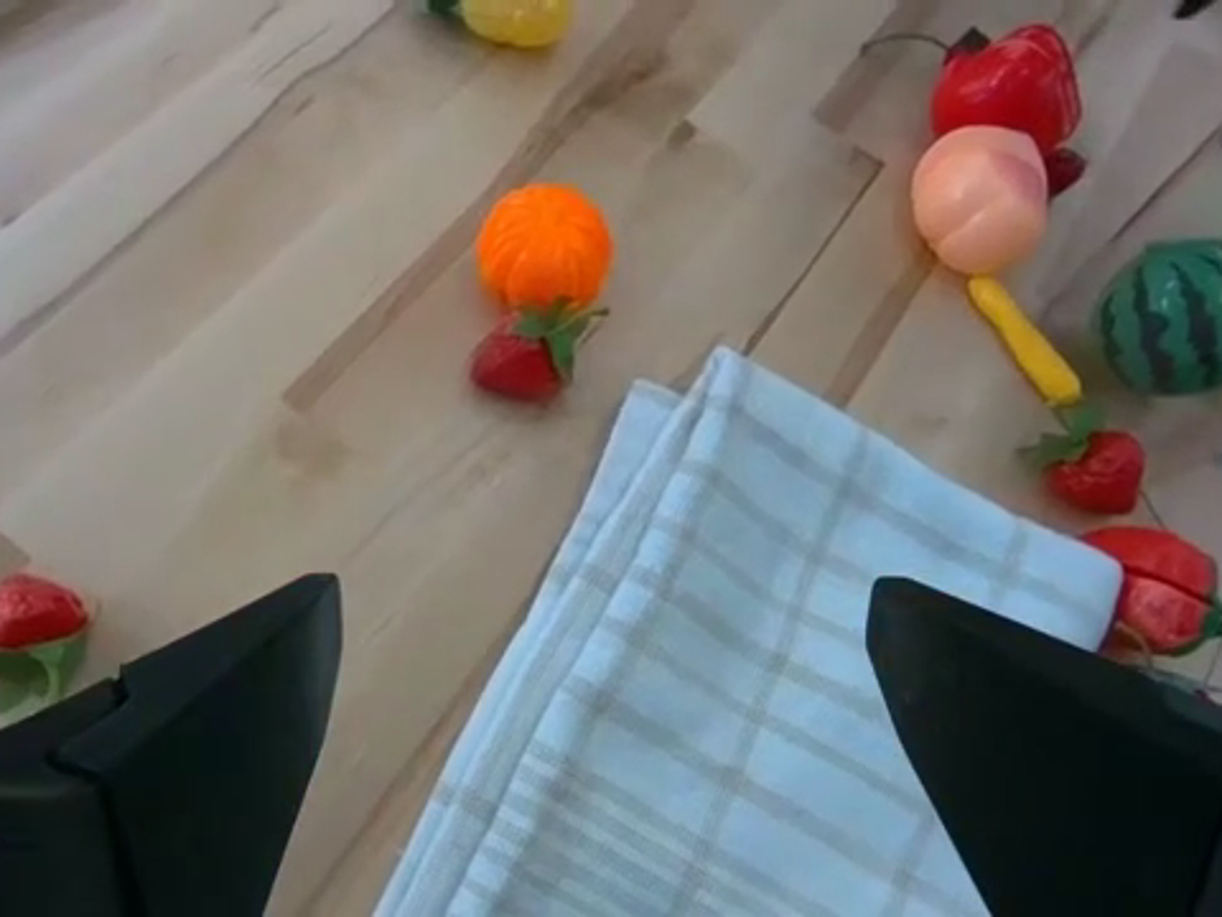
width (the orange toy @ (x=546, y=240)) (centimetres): 5.2
